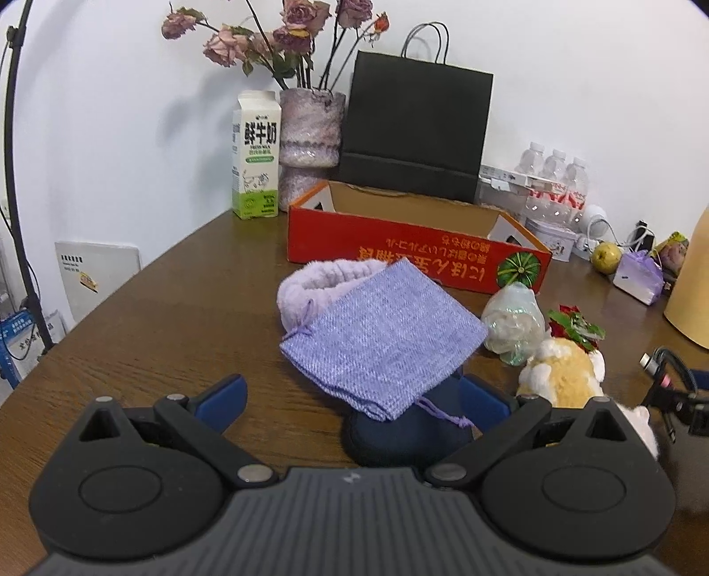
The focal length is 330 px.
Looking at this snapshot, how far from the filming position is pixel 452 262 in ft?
1.230

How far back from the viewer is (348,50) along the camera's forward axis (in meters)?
0.546

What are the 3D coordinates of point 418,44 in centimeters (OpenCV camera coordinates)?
(13.7, -52.3, 53.2)

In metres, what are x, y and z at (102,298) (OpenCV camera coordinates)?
(-0.821, 0.009, 0.858)

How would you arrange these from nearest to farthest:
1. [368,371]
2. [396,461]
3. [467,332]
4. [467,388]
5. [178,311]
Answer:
[467,388] < [396,461] < [368,371] < [467,332] < [178,311]

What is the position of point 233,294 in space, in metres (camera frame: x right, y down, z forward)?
(-0.122, -0.001, 0.323)

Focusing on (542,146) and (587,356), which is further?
(542,146)

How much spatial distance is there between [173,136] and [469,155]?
2.177 ft

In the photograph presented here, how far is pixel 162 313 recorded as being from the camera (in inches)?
10.89

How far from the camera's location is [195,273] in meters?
0.356

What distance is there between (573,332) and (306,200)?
35.7cm

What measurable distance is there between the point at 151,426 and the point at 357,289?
0.600ft

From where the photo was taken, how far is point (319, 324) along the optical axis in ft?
0.715

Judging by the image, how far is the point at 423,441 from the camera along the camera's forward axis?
0.160 meters

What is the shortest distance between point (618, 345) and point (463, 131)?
429 millimetres

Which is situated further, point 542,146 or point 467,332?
point 542,146

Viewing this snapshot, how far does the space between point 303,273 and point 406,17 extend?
635 millimetres

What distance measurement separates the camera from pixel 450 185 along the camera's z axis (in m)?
0.560

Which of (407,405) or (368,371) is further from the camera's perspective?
(368,371)

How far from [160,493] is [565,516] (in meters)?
0.074

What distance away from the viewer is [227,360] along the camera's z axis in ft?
0.771

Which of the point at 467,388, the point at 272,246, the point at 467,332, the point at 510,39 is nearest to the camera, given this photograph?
the point at 467,388

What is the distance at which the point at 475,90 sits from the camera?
1.550ft
